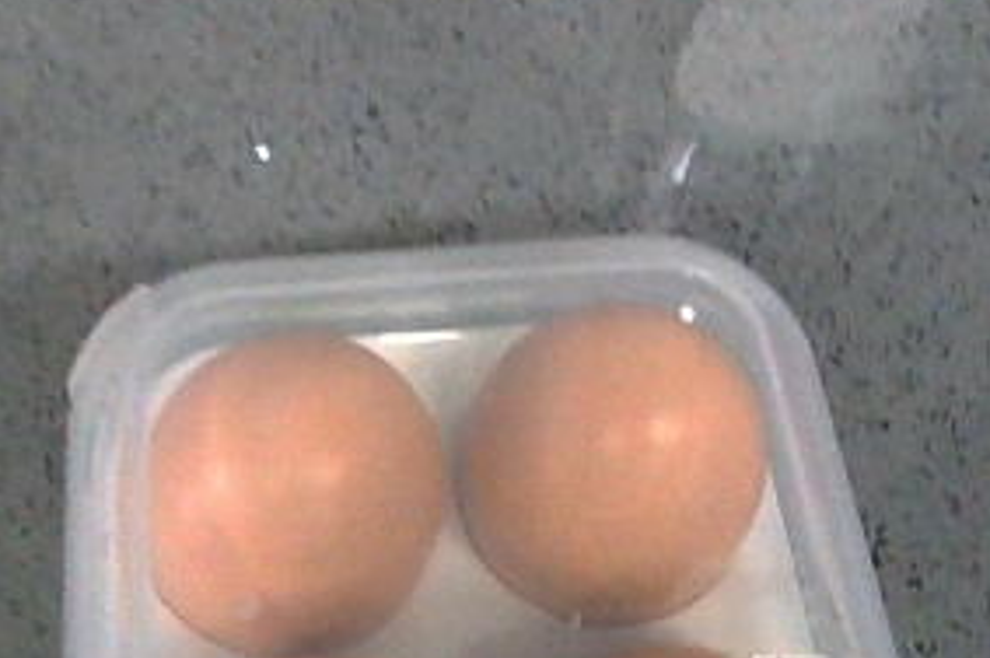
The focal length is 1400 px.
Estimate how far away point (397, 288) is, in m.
0.178
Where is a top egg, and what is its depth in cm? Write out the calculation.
Location: (613, 449)
Edge pixels: (615, 309), (615, 621)
Span in the image = 621 - 309 = 312 px
Real span ~ 3.8 cm
Depth = focal length * real span / span in the image = 1400 * 3.8 / 312 = 17.1 cm
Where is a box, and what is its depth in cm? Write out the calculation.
Location: (792, 610)
Edge pixels: (68, 624), (883, 624)
Span in the image = 883 - 68 = 815 px
Real span ~ 9.6 cm
Depth = focal length * real span / span in the image = 1400 * 9.6 / 815 = 16.5 cm
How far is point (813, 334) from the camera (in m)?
0.250
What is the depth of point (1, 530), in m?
0.219
